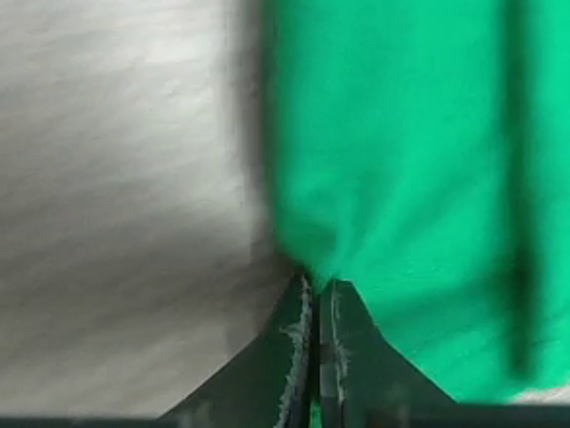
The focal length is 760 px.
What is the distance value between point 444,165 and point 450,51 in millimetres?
23

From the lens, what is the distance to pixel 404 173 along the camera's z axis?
151mm

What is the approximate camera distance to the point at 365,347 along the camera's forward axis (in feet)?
0.35

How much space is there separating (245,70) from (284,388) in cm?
6.2

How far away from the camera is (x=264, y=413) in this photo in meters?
0.09

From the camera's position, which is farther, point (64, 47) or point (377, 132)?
point (377, 132)

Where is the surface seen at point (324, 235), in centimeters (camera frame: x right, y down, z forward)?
(0.8, 0.4, 14.5)

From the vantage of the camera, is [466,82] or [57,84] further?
[466,82]

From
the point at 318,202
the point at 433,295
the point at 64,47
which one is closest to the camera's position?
the point at 64,47

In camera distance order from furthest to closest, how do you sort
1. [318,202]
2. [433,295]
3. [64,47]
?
[433,295]
[318,202]
[64,47]

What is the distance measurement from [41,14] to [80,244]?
0.123 ft

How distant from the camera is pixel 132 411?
5.62 inches

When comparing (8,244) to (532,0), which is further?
(532,0)

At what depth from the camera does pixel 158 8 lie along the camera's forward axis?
12.3cm

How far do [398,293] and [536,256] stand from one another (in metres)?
0.04

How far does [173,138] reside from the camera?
0.13 m

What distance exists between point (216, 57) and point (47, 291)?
0.05 m

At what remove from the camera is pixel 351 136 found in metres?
0.14

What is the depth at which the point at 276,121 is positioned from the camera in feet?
0.45

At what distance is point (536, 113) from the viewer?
0.530 feet

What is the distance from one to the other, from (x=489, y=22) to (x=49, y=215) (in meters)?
0.09

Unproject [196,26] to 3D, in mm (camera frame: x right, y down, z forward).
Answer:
(-15, -31, 127)

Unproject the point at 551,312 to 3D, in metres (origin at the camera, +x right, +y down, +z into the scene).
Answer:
(0.064, 0.024, 0.178)
